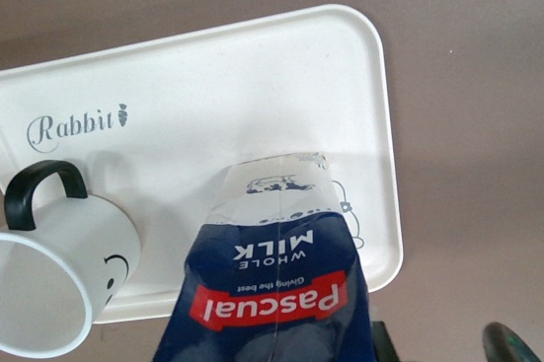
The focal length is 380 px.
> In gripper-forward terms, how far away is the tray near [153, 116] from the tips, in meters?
Still 0.133 meters.
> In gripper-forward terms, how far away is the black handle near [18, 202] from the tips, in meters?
Still 0.080 meters.
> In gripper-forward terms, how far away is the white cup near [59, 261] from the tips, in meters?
Still 0.073 meters.
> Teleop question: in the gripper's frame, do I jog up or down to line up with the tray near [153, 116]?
In the end effector's frame, pointing straight at the tray near [153, 116] requires the gripper to move up.
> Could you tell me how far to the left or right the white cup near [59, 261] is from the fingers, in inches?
Roughly 5.5 inches left for the white cup near [59, 261].
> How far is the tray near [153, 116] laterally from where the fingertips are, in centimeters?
10.2 centimeters left, approximately.
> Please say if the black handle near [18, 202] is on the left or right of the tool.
Left.
